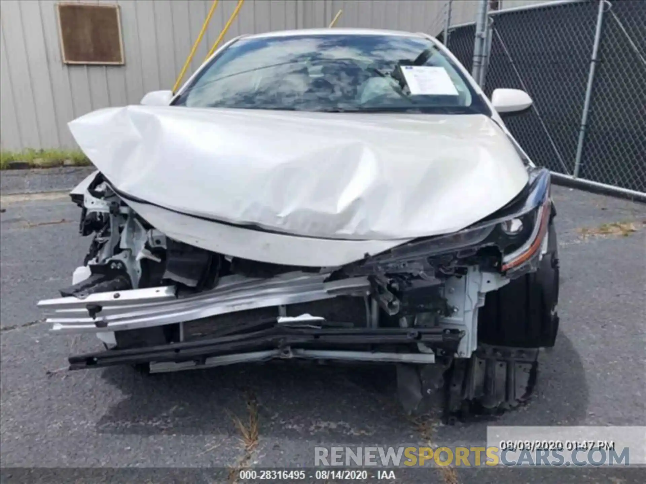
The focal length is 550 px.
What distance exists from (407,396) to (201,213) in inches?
46.1

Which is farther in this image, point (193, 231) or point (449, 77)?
point (449, 77)

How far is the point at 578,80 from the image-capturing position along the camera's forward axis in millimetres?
6430

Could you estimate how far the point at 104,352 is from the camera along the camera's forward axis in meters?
2.21

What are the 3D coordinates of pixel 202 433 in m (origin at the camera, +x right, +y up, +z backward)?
(-0.53, -0.84, -2.39)

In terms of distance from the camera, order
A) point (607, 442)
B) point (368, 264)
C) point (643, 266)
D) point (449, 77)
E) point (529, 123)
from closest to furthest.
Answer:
point (368, 264) → point (607, 442) → point (449, 77) → point (643, 266) → point (529, 123)

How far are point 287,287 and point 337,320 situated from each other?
265 millimetres

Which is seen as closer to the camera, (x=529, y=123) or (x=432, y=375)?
(x=432, y=375)

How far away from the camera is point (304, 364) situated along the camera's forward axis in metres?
2.86

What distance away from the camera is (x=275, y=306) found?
2.23 metres

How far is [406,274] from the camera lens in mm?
1979

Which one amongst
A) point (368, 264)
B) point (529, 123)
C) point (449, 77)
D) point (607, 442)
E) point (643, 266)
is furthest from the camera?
point (529, 123)

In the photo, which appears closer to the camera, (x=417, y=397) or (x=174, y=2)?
(x=417, y=397)

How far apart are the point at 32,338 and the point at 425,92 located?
2.73m

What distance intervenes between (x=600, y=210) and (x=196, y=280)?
16.2 feet

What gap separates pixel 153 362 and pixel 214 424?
454 mm

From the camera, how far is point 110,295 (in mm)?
2164

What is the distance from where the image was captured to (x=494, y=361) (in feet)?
8.05

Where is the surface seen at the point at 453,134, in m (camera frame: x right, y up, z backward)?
(0.58, 0.48, -2.43)

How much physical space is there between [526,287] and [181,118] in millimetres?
1645

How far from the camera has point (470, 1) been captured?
29.1 feet

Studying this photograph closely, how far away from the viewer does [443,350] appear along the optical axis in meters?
2.10

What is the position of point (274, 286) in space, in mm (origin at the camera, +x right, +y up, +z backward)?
(-190, -175, -2146)
